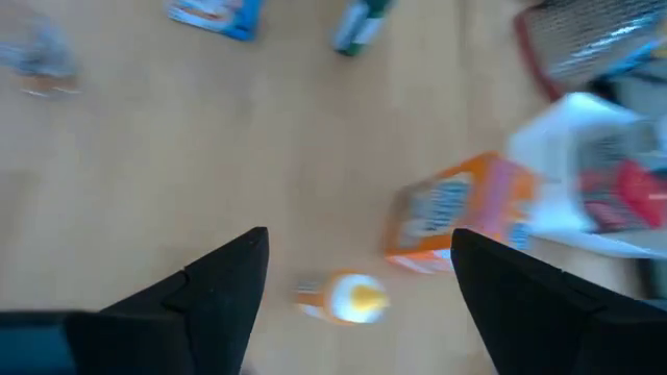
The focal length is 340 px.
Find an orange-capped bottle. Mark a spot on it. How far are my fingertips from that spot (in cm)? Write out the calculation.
Where the fingertips would meet: pixel (364, 243), depth ≈ 10.9 cm
Orange-capped bottle: pixel (349, 297), depth ≈ 19.2 cm
Forward = object depth - fingertip depth = 19.2 - 10.9 = 8.3 cm
Right of the fingertips ≈ -0.1 cm
Down from the fingertips ≈ 4.5 cm
Distance = √(forward² + right² + down²) = √(8.3² + (-0.1)² + 4.5²) = 9.4 cm
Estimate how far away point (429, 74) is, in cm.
39.0
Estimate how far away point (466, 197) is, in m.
0.23
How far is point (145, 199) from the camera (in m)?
0.26
